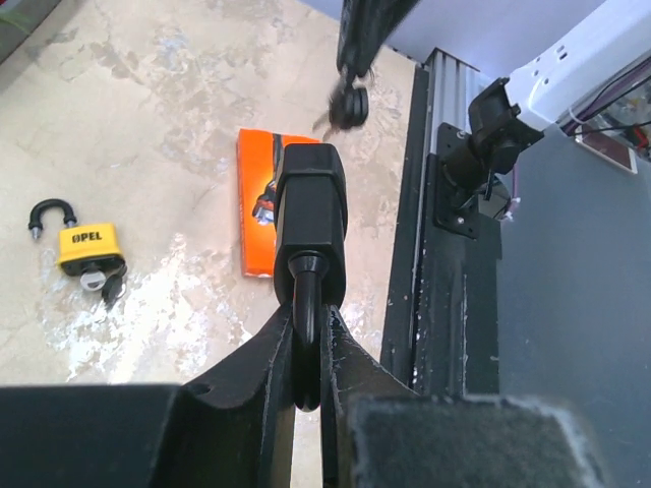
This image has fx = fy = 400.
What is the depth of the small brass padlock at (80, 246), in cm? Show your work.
Physical span: about 4.9 cm
Opposite edges: (62, 271), (98, 223)
Span in the image = sqrt((98 - 62)^2 + (271 - 223)^2) = 60 px
Distance = focal length * physical span / span in the image = 400 * 4.9 / 60 = 32.7 cm
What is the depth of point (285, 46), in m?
0.579
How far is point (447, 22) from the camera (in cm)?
68.5
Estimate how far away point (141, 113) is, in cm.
43.9
